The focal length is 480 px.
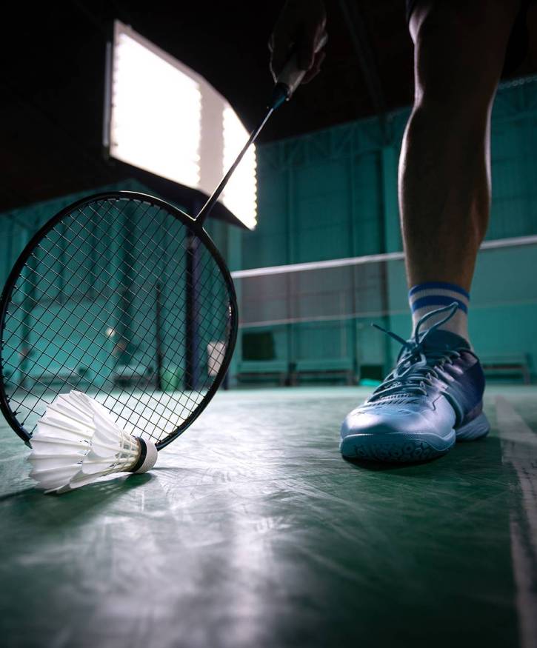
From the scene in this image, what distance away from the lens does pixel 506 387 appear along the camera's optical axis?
155 inches

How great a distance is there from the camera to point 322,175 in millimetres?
6816

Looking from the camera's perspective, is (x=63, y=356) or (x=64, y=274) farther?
(x=64, y=274)

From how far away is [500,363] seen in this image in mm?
5312

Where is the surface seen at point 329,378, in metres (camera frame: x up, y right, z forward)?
(-0.71, 0.80, 6.20)

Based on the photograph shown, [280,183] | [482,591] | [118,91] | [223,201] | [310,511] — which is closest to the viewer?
[482,591]

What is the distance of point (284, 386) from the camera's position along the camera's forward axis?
19.0 feet

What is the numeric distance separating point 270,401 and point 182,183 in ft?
6.97

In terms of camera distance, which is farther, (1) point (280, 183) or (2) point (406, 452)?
(1) point (280, 183)

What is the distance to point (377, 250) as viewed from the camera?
629 cm

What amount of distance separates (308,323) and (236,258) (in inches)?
54.1

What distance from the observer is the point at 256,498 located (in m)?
0.38

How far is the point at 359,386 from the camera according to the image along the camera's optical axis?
484 centimetres

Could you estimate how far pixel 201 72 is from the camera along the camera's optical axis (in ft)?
12.9

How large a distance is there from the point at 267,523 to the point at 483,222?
66cm

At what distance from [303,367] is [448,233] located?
5259 millimetres

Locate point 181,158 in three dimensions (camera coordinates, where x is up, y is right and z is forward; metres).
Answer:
(1.21, -0.64, 3.51)

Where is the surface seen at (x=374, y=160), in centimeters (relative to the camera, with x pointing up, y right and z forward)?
(220, 143, 643)

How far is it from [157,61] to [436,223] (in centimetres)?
331

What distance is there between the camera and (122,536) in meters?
0.29

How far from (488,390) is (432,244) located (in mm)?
2900

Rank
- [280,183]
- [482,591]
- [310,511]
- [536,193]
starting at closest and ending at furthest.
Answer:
[482,591]
[310,511]
[536,193]
[280,183]

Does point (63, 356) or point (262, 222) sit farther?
point (262, 222)
